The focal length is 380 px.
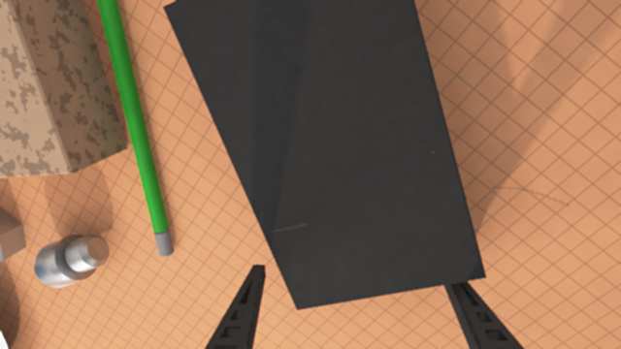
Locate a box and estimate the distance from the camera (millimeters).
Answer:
(335, 142), 126 millimeters

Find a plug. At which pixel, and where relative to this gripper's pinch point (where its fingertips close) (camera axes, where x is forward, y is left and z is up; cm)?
(70, 259), offset (1.9, 13.0, 0.1)

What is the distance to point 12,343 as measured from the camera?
23.9 centimetres

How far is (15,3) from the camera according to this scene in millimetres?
122

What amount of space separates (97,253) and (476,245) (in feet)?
0.548

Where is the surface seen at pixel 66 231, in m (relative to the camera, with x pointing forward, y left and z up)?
(0.196, 0.127, -0.030)

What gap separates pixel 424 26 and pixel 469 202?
69 millimetres

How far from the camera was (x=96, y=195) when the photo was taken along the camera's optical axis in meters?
0.184

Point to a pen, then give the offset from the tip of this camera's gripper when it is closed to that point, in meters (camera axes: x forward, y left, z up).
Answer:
(136, 122), offset (0.001, 0.091, 0.062)

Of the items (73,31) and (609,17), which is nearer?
(609,17)

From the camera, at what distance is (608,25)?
4.74 inches

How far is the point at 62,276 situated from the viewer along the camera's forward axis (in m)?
0.177

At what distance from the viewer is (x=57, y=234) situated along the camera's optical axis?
0.198m

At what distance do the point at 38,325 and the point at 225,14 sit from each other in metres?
0.226

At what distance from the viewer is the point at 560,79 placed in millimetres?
128

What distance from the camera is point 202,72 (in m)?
0.127

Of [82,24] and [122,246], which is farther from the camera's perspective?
[122,246]

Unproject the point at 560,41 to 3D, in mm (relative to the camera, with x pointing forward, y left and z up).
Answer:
(124, -83, 44)

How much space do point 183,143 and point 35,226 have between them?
105 mm
